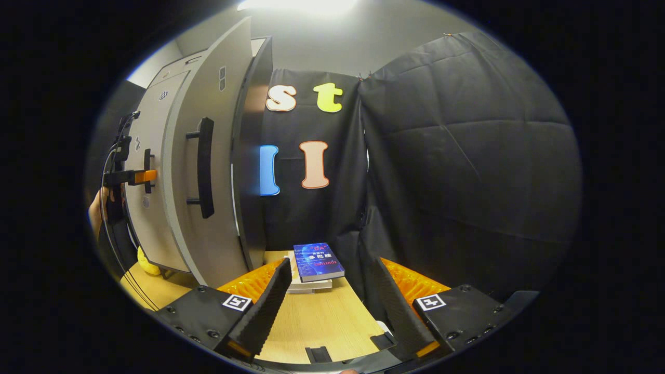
- What's the 3D distance point [395, 219] to point [386, 255]? Tell me briefly.
- Roughly 10.3 in in a straight line.
- Let me know the depth of point [315, 90]. Answer in a sentence.
- It's about 36.1 in away.
- Can you tell me whether point [395, 219] or point [347, 210] is closer to the camera? Answer in a sentence.
- Point [395, 219] is closer to the camera.
- Report the point-to-point distance between point [347, 210] and point [351, 213]. Answer in a sentence.
- That's roughly 1.2 in.
- ok so point [351, 213] and point [386, 255], which one is further away from the camera in this shot
Answer in a sentence.
- The farther one is point [351, 213].
- Please determine whether point [311, 219] is closer to the camera than point [425, 104].
- No.
